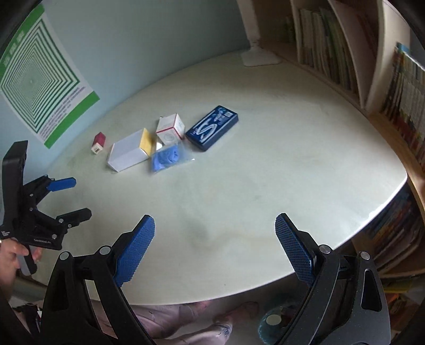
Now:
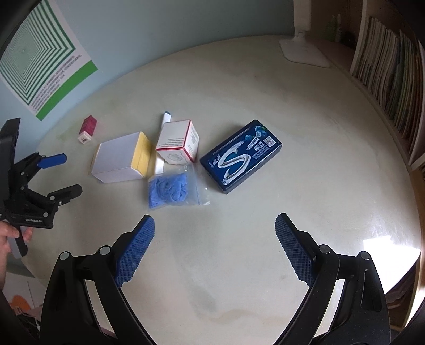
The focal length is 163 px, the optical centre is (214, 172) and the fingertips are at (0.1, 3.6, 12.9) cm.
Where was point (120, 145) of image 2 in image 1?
[130, 139]
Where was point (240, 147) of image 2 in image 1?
[210, 121]
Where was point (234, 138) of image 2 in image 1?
[206, 117]
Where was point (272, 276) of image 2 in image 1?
[248, 198]
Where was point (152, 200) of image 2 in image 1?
[155, 165]
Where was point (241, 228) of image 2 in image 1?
[217, 169]
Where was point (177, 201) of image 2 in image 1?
[172, 161]
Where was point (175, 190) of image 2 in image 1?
[170, 154]
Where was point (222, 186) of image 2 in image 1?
[201, 144]
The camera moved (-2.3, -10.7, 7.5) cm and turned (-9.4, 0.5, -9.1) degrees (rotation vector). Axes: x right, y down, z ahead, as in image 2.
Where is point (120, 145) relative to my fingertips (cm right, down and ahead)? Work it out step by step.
In image 1: (130, 139)
Lens distortion: too large to triangulate
Estimated depth ≈ 21.2 cm
Right of the camera ≈ -14.0 cm
Down from the camera ≈ -4.0 cm
From the fingertips = (right, down, depth) - fingertips = (-14.0, -4.0, 21.2) - (0.1, 3.6, 12.9) = (-14.1, -7.6, 8.3) cm
Would closing now pinch that exact spot? no
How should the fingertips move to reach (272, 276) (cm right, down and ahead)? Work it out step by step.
In image 1: (248, 198)
Lens distortion: too large to triangulate
Estimated depth ≈ 14.1 cm
Right of the camera ≈ 6.2 cm
Down from the camera ≈ 11.1 cm
From the fingertips = (right, down, depth) - fingertips = (6.2, 11.1, 14.1) - (0.1, 3.6, 12.9) = (6.1, 7.5, 1.2) cm
Would closing now pinch that exact spot? no
